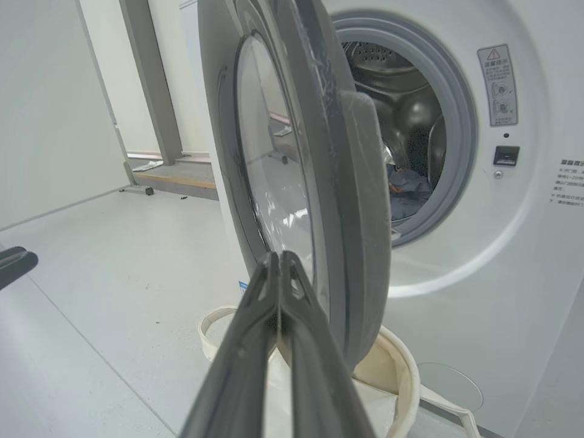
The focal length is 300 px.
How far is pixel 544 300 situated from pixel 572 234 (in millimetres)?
91

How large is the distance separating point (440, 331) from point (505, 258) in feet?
0.526

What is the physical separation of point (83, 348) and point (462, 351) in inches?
35.59

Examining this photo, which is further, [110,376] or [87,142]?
[87,142]

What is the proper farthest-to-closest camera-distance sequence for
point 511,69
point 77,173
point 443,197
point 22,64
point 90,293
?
1. point 77,173
2. point 22,64
3. point 90,293
4. point 443,197
5. point 511,69

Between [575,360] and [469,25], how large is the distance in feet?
2.355

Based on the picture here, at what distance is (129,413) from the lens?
60.3cm

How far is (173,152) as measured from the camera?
215.5 cm

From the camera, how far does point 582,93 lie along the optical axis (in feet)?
0.882

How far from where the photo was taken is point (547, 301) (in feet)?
1.172

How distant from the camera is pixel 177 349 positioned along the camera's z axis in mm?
759

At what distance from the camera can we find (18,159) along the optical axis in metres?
1.539

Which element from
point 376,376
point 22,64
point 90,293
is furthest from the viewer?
point 22,64

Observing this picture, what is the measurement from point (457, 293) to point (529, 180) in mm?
174

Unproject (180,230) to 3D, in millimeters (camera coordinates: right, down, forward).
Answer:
(-547, 59, 1447)

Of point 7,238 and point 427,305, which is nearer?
point 427,305

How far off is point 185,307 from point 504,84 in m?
0.910

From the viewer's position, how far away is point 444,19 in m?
0.317

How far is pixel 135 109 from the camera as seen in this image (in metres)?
2.146

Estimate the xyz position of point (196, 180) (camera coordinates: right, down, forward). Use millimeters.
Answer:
(-574, -227, 1773)

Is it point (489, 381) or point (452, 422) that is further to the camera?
point (452, 422)

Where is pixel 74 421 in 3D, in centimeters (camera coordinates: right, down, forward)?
(-45.6, 42.5, 59.2)

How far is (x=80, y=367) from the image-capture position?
72.7cm
